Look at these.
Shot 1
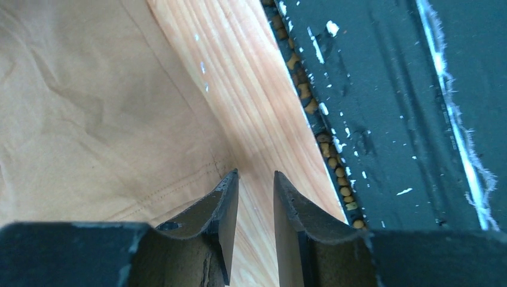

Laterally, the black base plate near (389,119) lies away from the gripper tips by 7.6cm right.
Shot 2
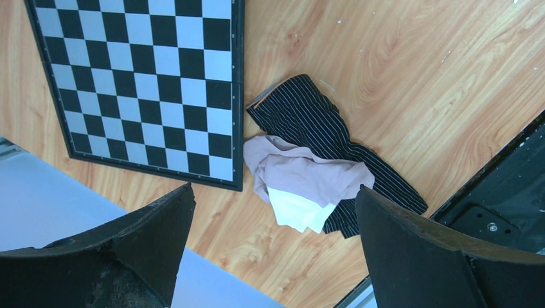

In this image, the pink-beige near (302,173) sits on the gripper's right.
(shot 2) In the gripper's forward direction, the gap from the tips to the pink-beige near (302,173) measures 13.4cm.
